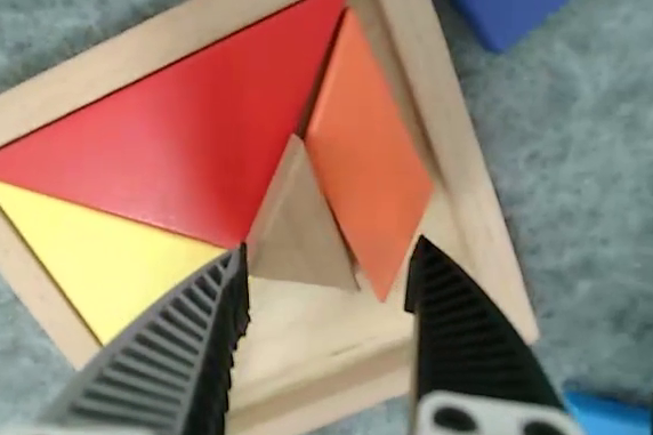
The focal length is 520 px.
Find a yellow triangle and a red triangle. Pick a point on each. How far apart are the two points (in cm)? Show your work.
Yellow triangle: at (112, 263), depth: about 12.7 cm
Red triangle: at (178, 151), depth: about 11.6 cm
Gap across the image: about 3.2 cm
Depth gap = 12.7 - 11.6 = 1.1 cm
Distance = sqrt(gap across the image^2 + depth gap^2) = sqrt(3.2^2 + 1.1^2) = 3.4 cm
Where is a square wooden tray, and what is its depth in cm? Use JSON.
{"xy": [324, 354], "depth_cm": 14.5}
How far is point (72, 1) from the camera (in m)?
0.11
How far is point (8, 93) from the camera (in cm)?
10.9
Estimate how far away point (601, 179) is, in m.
0.14
